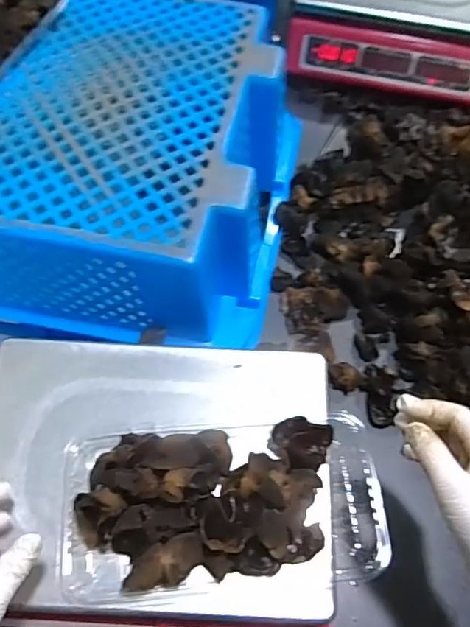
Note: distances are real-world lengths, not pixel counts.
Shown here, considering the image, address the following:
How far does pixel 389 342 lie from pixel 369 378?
6.6 centimetres

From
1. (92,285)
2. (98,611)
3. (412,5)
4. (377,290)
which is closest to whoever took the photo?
(98,611)

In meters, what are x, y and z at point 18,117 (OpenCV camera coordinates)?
(-0.213, -0.190, 0.531)

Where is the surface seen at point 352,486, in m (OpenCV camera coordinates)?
(0.092, 0.136, 0.396)

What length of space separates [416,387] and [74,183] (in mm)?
406

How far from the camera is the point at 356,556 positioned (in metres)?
0.38

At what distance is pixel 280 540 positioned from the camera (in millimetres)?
356

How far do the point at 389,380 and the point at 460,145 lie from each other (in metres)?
0.34

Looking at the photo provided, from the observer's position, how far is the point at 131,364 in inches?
18.05

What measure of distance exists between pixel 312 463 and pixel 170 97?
0.39m

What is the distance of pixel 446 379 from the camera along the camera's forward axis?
543 millimetres

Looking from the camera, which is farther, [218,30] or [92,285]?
[218,30]

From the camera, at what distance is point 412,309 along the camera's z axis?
577 mm

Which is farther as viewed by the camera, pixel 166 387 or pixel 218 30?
pixel 218 30

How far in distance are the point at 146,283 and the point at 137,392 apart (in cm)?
10.4

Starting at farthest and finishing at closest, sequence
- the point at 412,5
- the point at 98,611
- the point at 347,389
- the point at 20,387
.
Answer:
the point at 412,5, the point at 347,389, the point at 20,387, the point at 98,611

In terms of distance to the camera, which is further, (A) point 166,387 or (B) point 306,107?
(B) point 306,107

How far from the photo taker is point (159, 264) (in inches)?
18.06

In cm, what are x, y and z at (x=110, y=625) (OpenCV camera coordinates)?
(-9.5, 24.0, 37.6)

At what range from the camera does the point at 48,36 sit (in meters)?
0.59

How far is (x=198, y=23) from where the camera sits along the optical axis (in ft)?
2.02

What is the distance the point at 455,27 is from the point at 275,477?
66.8 cm

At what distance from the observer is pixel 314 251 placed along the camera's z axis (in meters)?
0.66
